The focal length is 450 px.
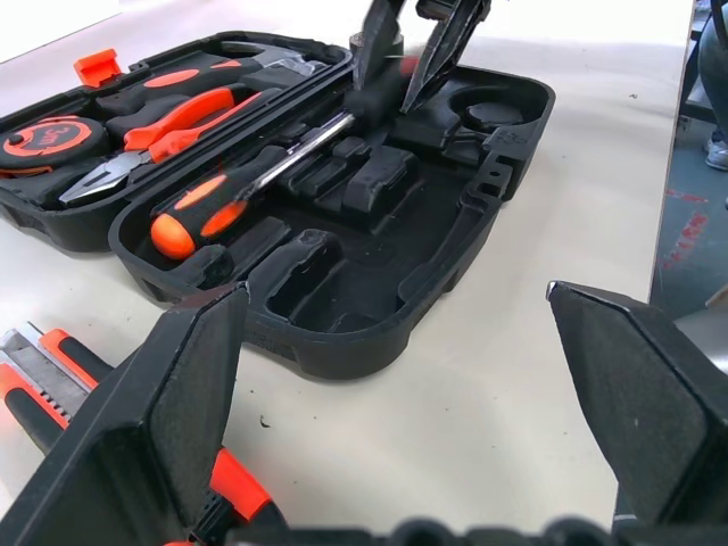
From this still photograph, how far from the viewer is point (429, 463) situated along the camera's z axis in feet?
0.450

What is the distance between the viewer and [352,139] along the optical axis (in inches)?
9.54

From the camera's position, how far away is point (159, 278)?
0.169 m

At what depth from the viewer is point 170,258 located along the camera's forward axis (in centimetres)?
19.3

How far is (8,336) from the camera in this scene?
17.4cm

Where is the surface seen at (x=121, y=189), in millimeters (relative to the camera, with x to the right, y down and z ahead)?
(-122, -42, 224)

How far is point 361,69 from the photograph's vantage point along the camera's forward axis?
25.3 cm

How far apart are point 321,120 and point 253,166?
7.5cm

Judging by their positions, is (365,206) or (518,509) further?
(365,206)

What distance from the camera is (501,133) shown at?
0.795ft

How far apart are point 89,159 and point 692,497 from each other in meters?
0.286

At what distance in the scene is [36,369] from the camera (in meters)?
0.158

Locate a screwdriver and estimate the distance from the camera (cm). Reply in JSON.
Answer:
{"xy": [215, 199], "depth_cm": 20.4}

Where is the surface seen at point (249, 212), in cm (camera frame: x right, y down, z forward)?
(-5.5, -3.0, 21.7)

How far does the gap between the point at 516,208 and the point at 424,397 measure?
119mm

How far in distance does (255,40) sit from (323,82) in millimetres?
114

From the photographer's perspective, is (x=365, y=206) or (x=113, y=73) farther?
(x=113, y=73)

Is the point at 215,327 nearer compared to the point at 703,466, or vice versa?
the point at 703,466
